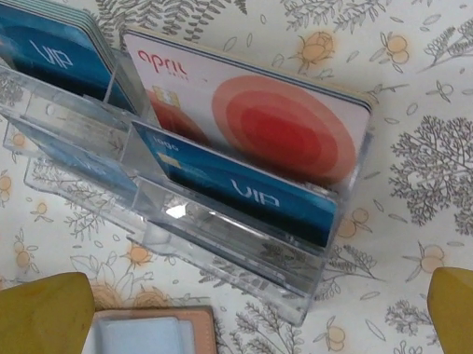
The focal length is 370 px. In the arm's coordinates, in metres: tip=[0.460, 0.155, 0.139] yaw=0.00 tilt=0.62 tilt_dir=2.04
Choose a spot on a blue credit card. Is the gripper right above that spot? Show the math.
Blue credit card: at (300, 211)
Where the gripper would land: (308, 247)
Offset right in the image ≈ 0.002 m
Offset up in the image ≈ 0.017 m
Image right, in the arm's axes = (cos(yaw), sin(yaw)) = (cos(0.00), sin(0.00)) = (1.000, 0.000)
Image up, in the arm's axes = (-sin(yaw), cos(yaw)) = (0.000, 1.000)
Move = offset right × image right + offset up × image up = 0.002 × (1.000, 0.000) + 0.017 × (0.000, 1.000) = (0.002, 0.017) m
New position = tip + move = (0.460, 0.155) + (0.002, 0.017) = (0.462, 0.172) m
Distance to move = √(0.002² + 0.017²) = 0.017 m
Lined up (within 0.02 m)? 0.017 < 0.02, so yes
